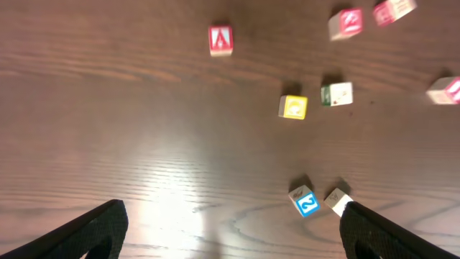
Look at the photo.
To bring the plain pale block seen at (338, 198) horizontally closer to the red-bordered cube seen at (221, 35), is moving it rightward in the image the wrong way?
yes

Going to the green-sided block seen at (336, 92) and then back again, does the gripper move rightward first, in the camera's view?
yes

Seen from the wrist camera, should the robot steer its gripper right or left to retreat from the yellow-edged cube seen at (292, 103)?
left

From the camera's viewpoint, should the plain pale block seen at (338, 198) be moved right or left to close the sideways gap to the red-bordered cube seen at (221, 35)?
left

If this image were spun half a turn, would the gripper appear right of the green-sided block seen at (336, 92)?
yes

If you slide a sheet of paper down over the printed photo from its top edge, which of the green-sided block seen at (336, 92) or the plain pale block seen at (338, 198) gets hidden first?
the green-sided block

